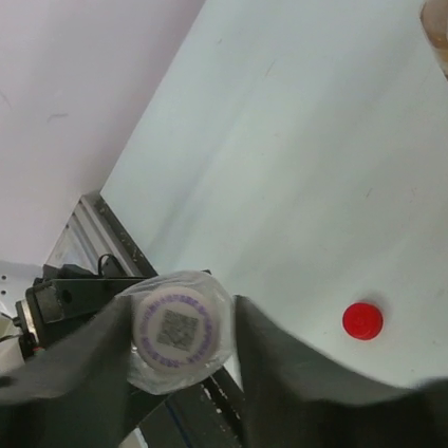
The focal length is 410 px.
- As the camera sees it, on which side, right or left, is the white cap @ <175, 327> free to be touched without a sideways swipe also catching the red cap @ <364, 319>? Return JSON.
- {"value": "left"}
- A card covers exactly one half of the image, left or right. Which half must it be if the red cap @ <364, 319> is showing? Return JSON.
- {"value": "left"}
- Suppose one were moved onto the camera's line of sight to the other, both keeping their distances. Which of the red cap @ <364, 319> or the white cap @ <175, 327> would be blocked? Return JSON.
- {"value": "the red cap"}
